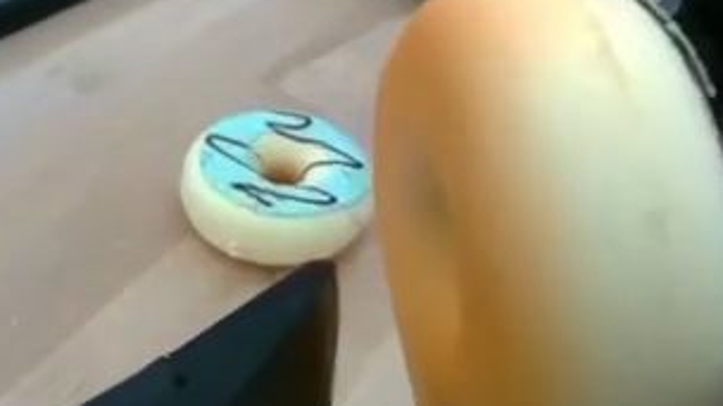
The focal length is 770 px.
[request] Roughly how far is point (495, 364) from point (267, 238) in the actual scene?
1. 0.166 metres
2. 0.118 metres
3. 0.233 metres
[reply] 3
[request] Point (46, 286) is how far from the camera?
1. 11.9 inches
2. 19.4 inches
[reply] 1
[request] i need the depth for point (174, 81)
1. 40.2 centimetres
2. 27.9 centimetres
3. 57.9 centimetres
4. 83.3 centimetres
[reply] 1
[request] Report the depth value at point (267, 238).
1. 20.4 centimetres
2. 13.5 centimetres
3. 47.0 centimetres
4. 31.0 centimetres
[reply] 4
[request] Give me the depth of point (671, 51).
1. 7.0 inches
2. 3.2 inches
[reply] 2
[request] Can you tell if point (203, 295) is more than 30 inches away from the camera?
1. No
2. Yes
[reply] 1
